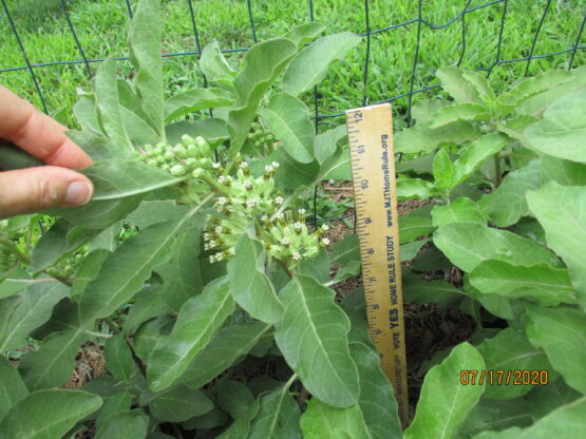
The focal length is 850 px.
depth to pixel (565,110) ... 63.7 cm
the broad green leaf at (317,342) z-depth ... 61.5 cm
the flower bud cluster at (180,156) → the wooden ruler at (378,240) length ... 17.8 cm
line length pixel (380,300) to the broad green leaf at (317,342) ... 11.6 cm
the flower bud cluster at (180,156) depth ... 62.4 cm
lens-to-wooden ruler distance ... 68.9 cm
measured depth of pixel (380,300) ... 71.4 cm
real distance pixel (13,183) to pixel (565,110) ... 40.1 cm
